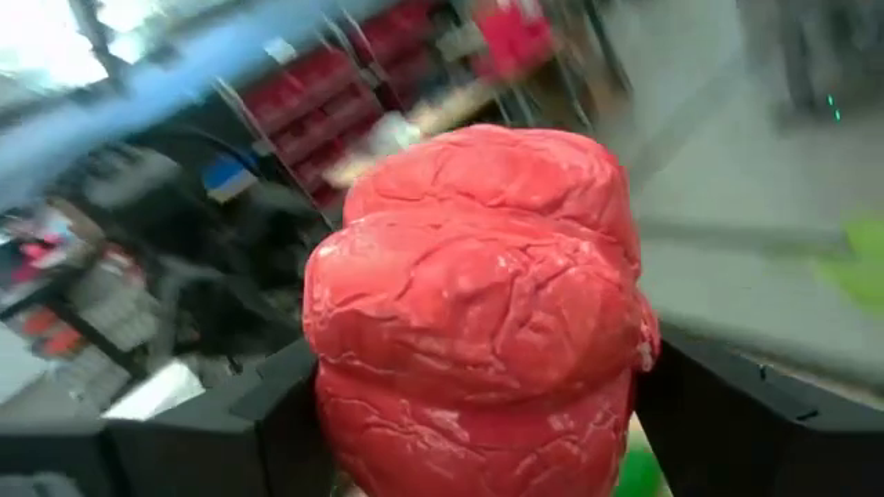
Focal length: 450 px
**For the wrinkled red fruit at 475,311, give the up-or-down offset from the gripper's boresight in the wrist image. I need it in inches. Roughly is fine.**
Up by 1 in.

